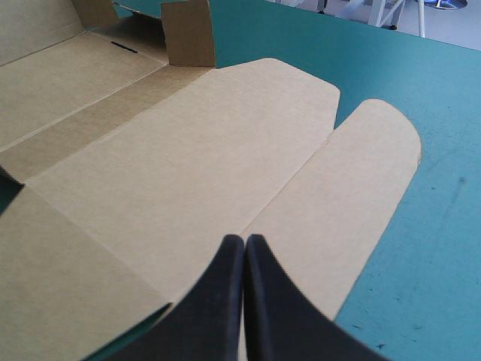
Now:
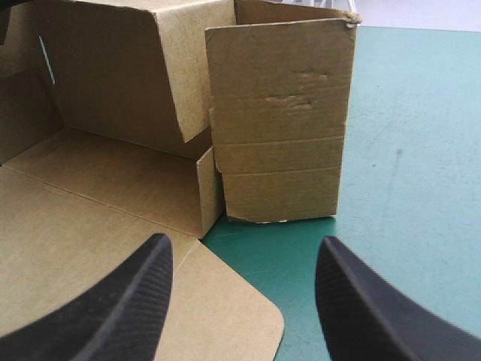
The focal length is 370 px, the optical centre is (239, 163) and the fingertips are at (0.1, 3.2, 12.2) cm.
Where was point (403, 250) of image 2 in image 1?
[451, 280]
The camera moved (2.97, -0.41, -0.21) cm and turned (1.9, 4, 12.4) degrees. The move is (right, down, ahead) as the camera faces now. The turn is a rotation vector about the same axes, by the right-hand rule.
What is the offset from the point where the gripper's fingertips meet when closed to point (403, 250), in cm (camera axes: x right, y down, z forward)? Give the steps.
In image 1: (451, 280)
Lens distortion: small
With the camera's turn undone = (451, 280) rotated by (-1.9, -4, -12.4) degrees = (440, 244)
Shift in x = 440 − 403 = 37 px
Pixels from centre = 440 − 239 = 201 px
Depth = (focal length × move right − pixels from centre × move ahead) / shift = (370 × 2.97 − 201 × (-0.21)) / 37 = (1098.9 − (-42.21)) / 37 = 1141.11 / 37 = 30.8 cm
Right of the camera ≈ 13.5 cm
Down from the camera ≈ 7.2 cm
Offset = (right, down, depth) − fingertips = (13.5, 7.2, 30.8) − (0.1, 3.2, 12.2) = (13.4, 4.0, 18.6) cm
Between the fingers? no
